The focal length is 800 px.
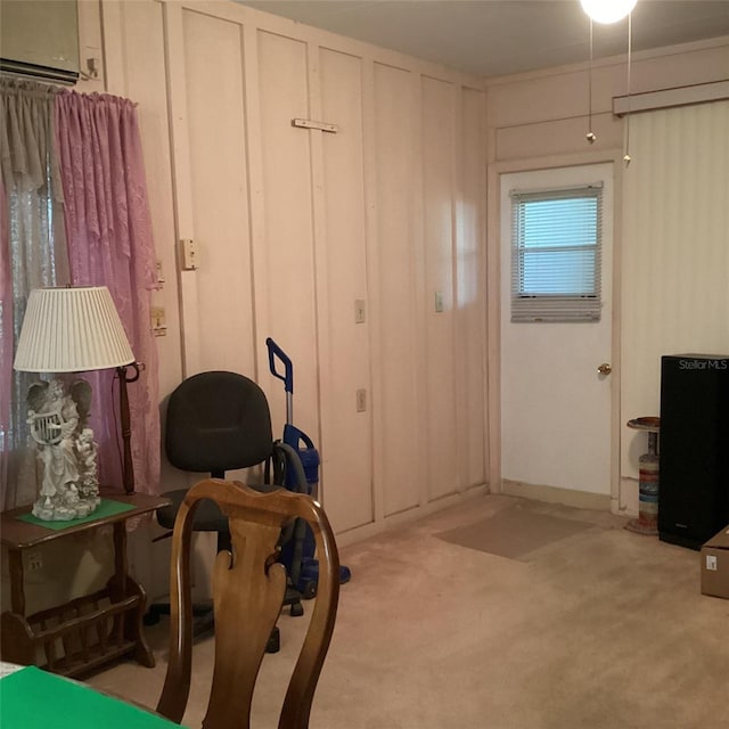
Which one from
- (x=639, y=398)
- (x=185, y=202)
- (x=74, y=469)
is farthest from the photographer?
(x=639, y=398)

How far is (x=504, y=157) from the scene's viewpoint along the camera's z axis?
512 cm

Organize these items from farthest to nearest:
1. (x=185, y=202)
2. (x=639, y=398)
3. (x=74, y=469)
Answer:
1. (x=639, y=398)
2. (x=185, y=202)
3. (x=74, y=469)

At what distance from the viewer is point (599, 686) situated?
285cm

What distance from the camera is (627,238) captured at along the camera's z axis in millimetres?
4703

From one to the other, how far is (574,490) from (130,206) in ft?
10.8

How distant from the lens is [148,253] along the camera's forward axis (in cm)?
319

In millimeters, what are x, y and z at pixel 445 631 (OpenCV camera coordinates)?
(336, 1102, 3309)

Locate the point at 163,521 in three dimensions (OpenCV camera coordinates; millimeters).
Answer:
(-765, 596, 3053)

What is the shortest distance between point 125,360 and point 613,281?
312 centimetres

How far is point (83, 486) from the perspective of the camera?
2795 mm

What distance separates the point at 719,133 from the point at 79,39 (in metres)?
3.26

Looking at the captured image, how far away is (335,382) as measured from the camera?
426 centimetres

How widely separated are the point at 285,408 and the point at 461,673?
1581mm

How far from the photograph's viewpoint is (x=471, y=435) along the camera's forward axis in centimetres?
523

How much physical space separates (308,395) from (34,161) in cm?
179

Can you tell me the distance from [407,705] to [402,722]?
104 mm

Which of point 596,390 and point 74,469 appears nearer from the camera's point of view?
point 74,469

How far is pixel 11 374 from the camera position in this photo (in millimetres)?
2834

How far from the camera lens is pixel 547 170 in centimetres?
496

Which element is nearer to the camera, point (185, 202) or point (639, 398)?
point (185, 202)

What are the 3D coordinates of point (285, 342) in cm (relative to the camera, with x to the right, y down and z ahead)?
(-39, -11, 397)

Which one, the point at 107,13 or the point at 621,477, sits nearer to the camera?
the point at 107,13
